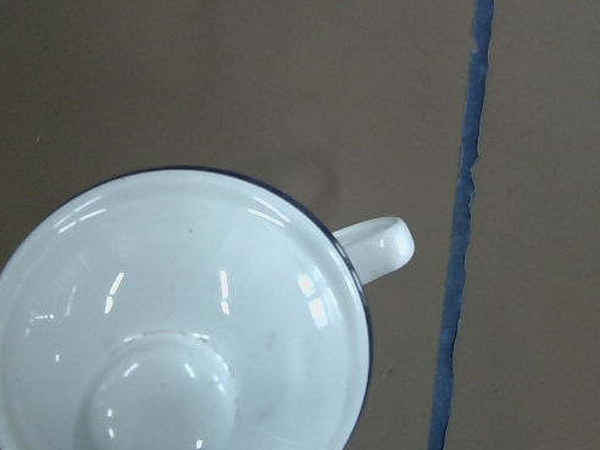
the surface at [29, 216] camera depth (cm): 26
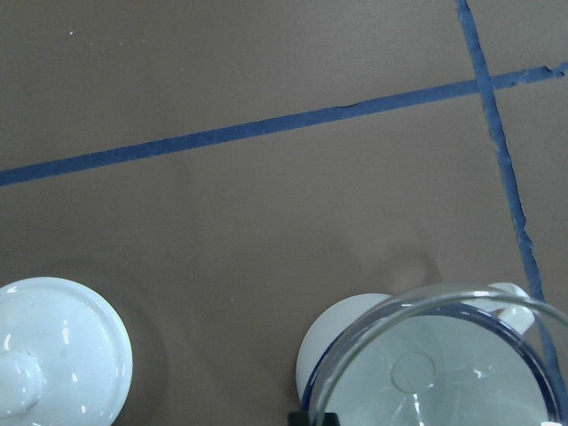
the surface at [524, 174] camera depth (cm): 28
